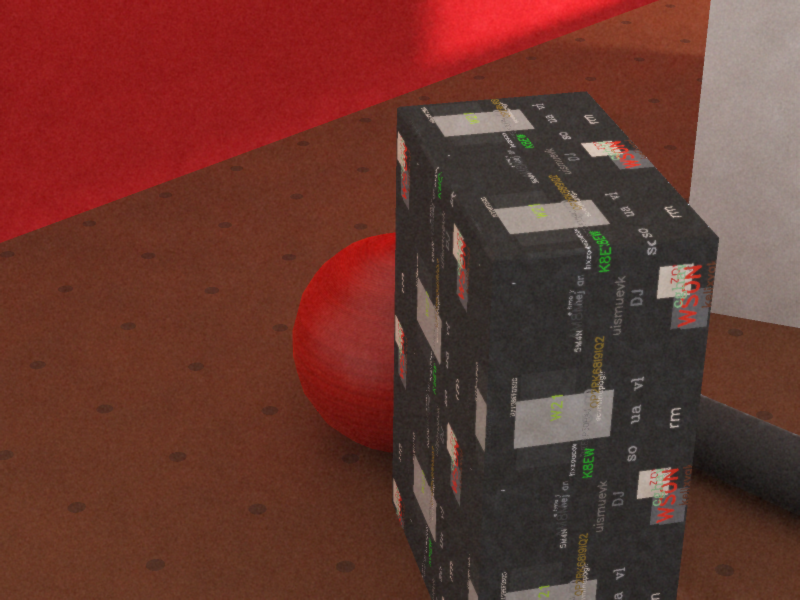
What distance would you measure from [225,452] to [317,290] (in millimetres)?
71

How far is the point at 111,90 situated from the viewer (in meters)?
0.83

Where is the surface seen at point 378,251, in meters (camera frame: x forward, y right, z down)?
(0.574, -0.007, -0.017)

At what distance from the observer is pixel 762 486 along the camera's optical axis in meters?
0.56

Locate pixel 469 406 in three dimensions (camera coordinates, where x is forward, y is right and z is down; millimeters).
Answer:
(451, 19, 29)

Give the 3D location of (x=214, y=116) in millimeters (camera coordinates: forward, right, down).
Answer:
(885, -99, -98)

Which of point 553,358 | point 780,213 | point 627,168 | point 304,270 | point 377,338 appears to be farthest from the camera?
point 304,270

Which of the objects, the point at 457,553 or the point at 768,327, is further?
the point at 768,327

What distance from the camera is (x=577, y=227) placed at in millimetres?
428

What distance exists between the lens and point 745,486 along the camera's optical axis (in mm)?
568

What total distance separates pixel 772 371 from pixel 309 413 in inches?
7.19

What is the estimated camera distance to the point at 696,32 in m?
0.99

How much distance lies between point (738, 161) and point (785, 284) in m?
0.06

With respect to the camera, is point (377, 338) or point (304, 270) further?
point (304, 270)

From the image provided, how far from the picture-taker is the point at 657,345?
43.8 cm

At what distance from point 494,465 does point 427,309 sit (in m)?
0.06

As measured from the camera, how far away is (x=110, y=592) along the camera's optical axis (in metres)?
0.53

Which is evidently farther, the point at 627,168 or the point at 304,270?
the point at 304,270

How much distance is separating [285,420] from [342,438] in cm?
2.4

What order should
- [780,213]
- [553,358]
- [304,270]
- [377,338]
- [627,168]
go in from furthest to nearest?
[304,270] → [780,213] → [377,338] → [627,168] → [553,358]

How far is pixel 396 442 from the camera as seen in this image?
55.2cm

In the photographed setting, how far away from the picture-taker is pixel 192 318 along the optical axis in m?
0.68

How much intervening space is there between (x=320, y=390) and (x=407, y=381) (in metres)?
0.05
